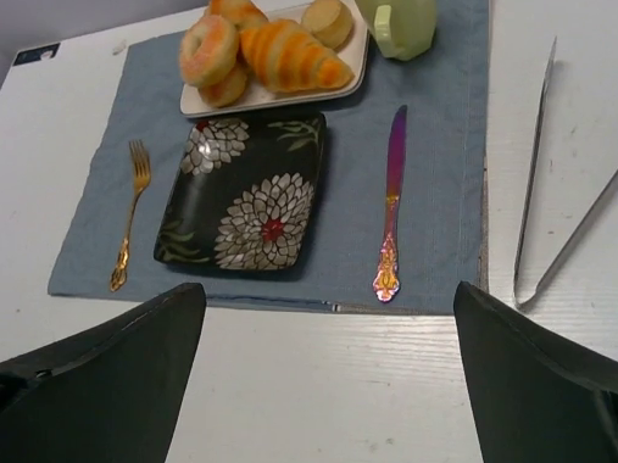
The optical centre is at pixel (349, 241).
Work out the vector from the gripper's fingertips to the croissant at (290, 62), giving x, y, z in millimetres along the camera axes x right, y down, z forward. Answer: (-59, -217, 386)
